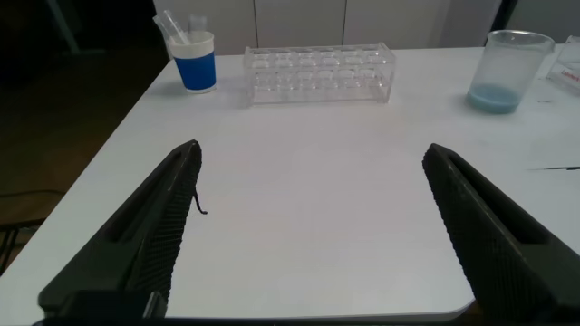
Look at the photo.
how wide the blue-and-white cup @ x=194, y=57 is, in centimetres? Somewhere near 6.6 centimetres.
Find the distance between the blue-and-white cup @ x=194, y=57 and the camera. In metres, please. I'd say 0.485 metres.
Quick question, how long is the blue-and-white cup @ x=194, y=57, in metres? I'd guess 0.102 metres.
